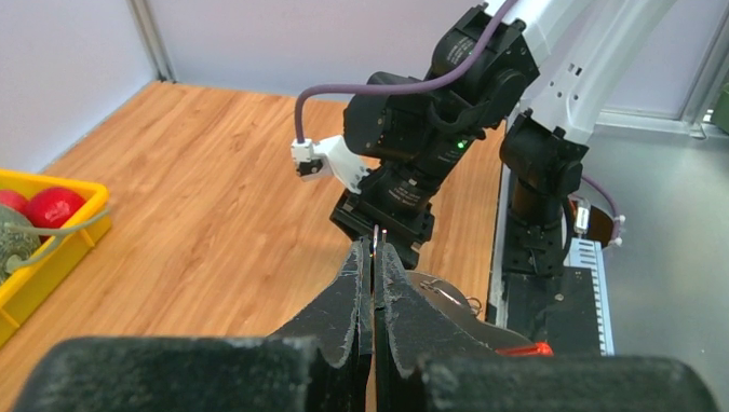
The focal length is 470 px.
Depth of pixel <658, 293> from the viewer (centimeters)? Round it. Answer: 52 cm.
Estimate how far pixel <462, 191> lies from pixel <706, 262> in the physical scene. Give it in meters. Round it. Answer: Roughly 0.31 m.
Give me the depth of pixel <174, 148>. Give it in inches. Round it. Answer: 31 in, roughly.
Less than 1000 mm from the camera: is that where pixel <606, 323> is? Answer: Yes
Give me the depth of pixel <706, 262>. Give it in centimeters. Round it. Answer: The camera is 55 cm from pixel <706, 262>.
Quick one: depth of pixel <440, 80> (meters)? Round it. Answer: 0.36 m, roughly.
